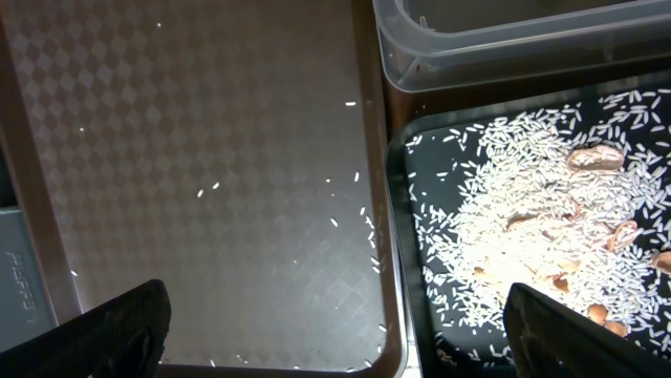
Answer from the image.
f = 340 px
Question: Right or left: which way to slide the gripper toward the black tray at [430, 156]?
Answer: That's right.

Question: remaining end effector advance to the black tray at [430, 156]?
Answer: That'd be 13.0 centimeters.

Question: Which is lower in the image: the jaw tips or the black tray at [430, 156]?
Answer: In the image, the jaw tips appear lower than the black tray at [430, 156].

